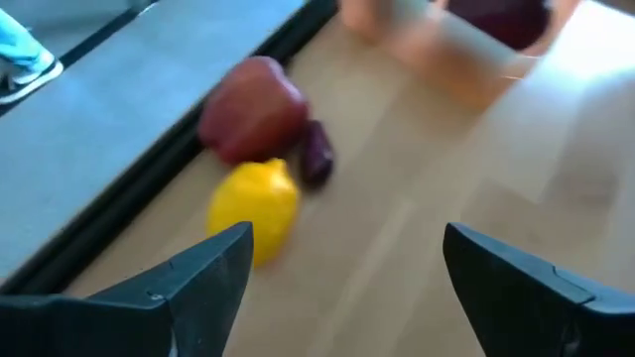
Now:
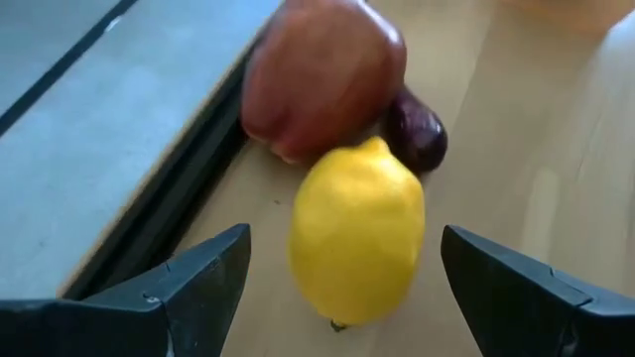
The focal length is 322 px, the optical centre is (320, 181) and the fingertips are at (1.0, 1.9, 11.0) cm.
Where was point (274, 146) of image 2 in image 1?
[217, 153]
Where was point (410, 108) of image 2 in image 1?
[315, 141]
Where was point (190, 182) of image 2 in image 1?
[161, 168]
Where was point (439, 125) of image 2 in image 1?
[329, 156]
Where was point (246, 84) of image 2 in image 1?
[205, 111]
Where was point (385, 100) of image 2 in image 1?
[294, 134]
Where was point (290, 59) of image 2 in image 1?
[230, 103]
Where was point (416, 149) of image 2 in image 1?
[312, 169]
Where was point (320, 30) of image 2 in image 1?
[248, 90]
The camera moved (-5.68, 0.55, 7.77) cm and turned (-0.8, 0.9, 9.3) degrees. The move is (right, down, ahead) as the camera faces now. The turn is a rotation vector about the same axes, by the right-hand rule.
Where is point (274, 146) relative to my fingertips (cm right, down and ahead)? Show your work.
Same point in image 1: (217, 153)
Lens distortion: small
With the camera's turn undone = (217, 153) rotated by (0.8, -0.9, -9.3) degrees = (208, 166)
Shift in x = 208 - 274 = -66 px
Pixels from centre = 208 - 320 = -112 px
Depth = (focal length * move right - pixels from centre * move ahead) / shift = (322 * (-5.68) - (-112) * 7.77) / (-66) = (-1828.96 - (-870.24)) / (-66) = -958.72 / (-66) = 14.5 cm
Right of the camera = (x - centre x) * depth / focal length = (274 - 320) * 14.5 / 322 = -2.1 cm
Down from the camera = (y - centre y) * depth / focal length = (146 - 181) * 14.5 / 322 = -1.6 cm
Offset = (right, down, depth) - fingertips = (-2.1, -1.6, 14.5) - (1.0, 1.9, 11.0) = (-3.1, -3.5, 3.5) cm
Between the fingers? no
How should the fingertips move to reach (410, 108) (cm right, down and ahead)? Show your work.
Same point in image 1: (315, 141)
Lens distortion: small
With the camera's turn undone = (315, 141) rotated by (0.8, -0.9, -9.3) degrees = (303, 138)
Shift in x = 303 - 410 = -107 px
Pixels from centre = 303 - 320 = -17 px
Depth = (focal length * move right - pixels from centre * move ahead) / shift = (322 * (-5.68) - (-17) * 7.77) / (-107) = (-1828.96 - (-132.09)) / (-107) = -1696.87 / (-107) = 15.9 cm
Right of the camera = (x - centre x) * depth / focal length = (410 - 320) * 15.9 / 322 = 4.4 cm
Down from the camera = (y - centre y) * depth / focal length = (108 - 181) * 15.9 / 322 = -3.6 cm
Offset = (right, down, depth) - fingertips = (4.4, -3.6, 15.9) - (1.0, 1.9, 11.0) = (3.4, -5.5, 4.9) cm
Between the fingers? no
